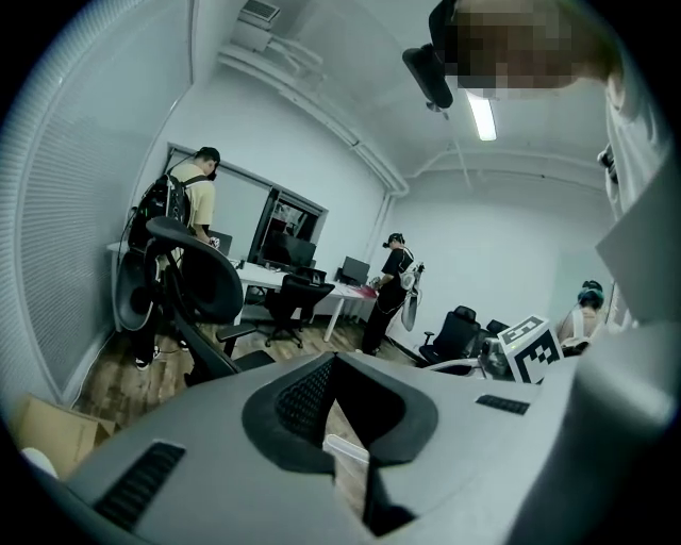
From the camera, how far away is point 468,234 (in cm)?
219.2

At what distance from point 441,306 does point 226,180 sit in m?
3.565

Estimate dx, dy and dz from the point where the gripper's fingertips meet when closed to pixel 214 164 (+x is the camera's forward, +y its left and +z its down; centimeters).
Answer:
(75.3, 91.5, -85.5)

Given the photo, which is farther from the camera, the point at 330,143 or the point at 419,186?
the point at 419,186

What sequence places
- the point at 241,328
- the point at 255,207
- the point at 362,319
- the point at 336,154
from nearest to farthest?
the point at 241,328 → the point at 255,207 → the point at 336,154 → the point at 362,319

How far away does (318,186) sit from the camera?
2.179 metres

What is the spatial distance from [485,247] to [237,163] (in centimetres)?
360.6

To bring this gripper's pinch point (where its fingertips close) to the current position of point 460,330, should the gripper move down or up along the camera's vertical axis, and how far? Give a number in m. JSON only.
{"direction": "down", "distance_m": 0.759}

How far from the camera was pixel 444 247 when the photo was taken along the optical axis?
2.475 meters

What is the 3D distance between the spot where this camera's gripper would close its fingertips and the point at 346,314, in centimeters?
330.5

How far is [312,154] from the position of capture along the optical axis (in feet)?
6.401

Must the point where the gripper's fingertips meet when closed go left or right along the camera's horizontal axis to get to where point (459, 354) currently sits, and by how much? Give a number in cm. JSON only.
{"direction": "right", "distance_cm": 164.3}

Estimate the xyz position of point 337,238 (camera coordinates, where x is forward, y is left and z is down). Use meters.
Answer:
(2.669, 0.012, -0.589)

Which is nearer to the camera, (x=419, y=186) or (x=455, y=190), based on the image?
(x=455, y=190)

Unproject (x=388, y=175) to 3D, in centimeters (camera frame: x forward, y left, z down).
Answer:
(255.4, -90.6, -177.9)

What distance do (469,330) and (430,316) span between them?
718 mm

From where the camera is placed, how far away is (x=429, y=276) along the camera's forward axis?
259.9cm

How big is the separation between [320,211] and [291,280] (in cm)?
150.1

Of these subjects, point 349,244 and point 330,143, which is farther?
point 349,244

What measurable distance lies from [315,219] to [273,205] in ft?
2.341

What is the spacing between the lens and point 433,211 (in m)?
2.665

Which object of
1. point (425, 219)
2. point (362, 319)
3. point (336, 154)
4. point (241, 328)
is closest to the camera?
point (241, 328)

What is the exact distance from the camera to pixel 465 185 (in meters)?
2.244

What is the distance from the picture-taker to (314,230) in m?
2.554

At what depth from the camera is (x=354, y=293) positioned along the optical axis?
2420mm

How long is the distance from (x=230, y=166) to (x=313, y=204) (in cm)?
122.7

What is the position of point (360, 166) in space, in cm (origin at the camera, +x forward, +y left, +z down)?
(249.7, -38.0, -188.3)
